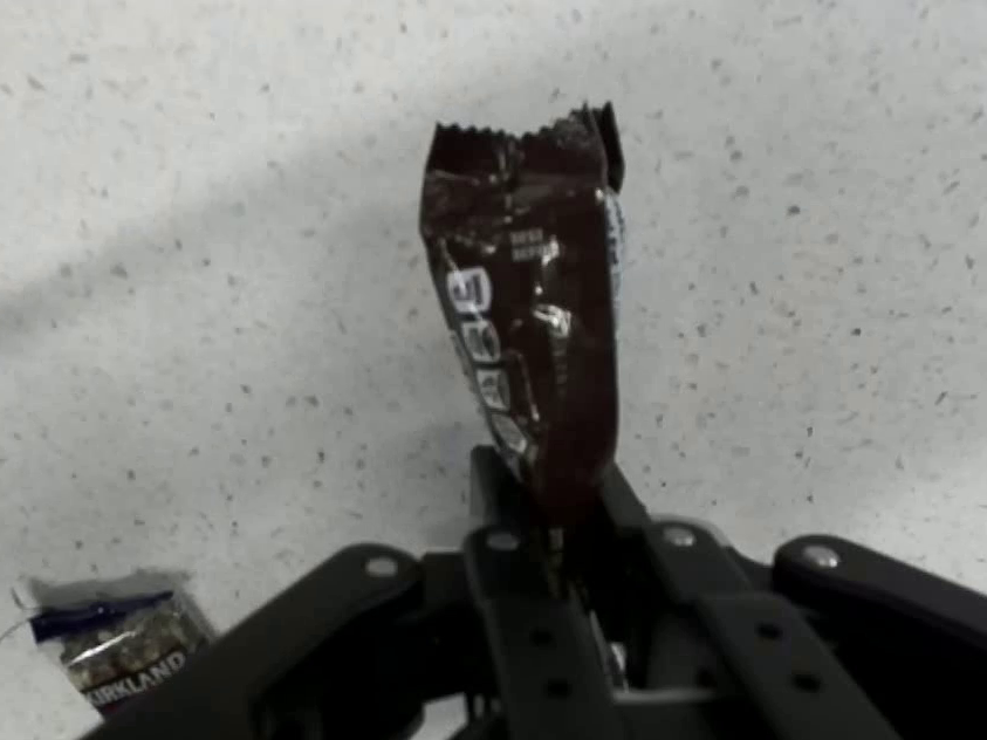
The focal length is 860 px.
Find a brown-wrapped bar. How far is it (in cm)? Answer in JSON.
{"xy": [539, 305], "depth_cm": 12.5}
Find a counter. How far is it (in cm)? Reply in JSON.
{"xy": [859, 327], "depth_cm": 18.8}
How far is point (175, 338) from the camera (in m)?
0.199
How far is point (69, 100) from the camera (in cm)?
17.9
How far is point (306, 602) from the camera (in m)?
0.113
